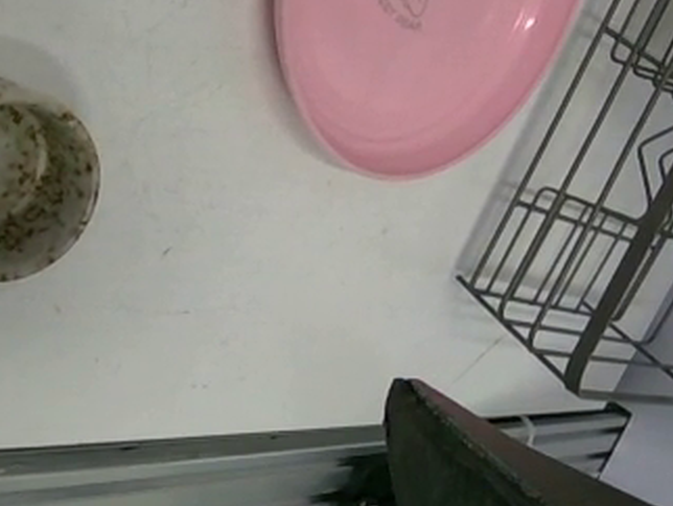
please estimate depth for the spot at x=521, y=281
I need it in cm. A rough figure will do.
It's 58cm away.
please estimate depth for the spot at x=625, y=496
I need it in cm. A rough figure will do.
It's 10cm away.
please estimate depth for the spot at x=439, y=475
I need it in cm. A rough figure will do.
It's 12cm away.
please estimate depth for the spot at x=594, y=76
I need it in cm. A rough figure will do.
It's 55cm away.
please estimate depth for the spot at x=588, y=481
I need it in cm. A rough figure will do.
It's 10cm away.
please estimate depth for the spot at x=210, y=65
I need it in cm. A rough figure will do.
It's 36cm away.
